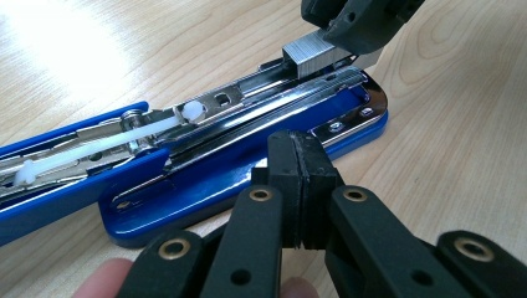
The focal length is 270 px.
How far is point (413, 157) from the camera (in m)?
0.126
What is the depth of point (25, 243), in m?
0.098
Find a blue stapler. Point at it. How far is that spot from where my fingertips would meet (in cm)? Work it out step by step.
Where the fingertips would meet: at (287, 164), depth ≈ 11.2 cm
Blue stapler: at (159, 164), depth ≈ 9.2 cm
Forward = object depth - fingertip depth = 9.2 - 11.2 = -2.0 cm
Right of the fingertips ≈ -4.6 cm
Down from the fingertips ≈ -0.1 cm
Distance = √(forward² + right² + down²) = √((-2.0)² + (-4.6)² + (-0.1)²) = 5.0 cm
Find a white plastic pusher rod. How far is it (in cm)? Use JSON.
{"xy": [34, 168], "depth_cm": 8.0}
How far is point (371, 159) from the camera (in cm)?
12.4
